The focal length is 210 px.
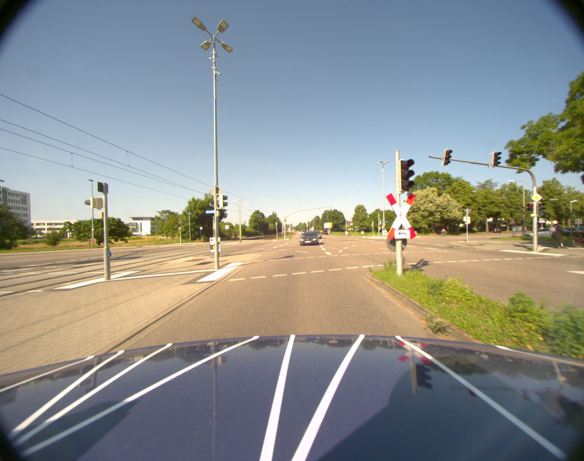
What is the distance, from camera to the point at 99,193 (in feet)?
23.8

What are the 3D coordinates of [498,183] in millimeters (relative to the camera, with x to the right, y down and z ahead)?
(65978, -15940, 65780)

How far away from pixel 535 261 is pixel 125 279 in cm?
1867

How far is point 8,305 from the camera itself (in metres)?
5.35

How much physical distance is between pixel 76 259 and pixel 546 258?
30.7 m

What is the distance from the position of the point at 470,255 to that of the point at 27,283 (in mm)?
21312

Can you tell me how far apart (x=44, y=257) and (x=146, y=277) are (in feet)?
60.8

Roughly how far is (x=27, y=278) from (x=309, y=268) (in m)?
12.3

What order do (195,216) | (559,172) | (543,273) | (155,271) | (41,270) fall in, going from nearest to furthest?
(543,273), (155,271), (41,270), (559,172), (195,216)

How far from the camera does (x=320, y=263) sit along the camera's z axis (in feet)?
32.5

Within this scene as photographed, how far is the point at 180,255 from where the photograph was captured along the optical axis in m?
17.0

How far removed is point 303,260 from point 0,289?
1161 cm

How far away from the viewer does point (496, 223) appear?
71.0 metres

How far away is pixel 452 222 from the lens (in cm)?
5655

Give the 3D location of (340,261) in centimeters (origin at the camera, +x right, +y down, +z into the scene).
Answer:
(235, 146, 1026)

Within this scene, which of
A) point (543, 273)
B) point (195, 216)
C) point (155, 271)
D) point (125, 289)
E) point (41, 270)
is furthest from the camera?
point (195, 216)

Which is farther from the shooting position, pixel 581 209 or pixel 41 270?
pixel 581 209

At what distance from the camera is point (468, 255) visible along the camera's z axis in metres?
12.3

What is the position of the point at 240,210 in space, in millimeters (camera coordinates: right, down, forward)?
(-8841, -3671, 34317)

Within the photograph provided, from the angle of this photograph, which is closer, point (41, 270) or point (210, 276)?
point (210, 276)

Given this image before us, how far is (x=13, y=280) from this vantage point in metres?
8.69

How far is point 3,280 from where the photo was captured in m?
8.71

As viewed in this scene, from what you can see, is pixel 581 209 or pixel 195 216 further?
pixel 581 209
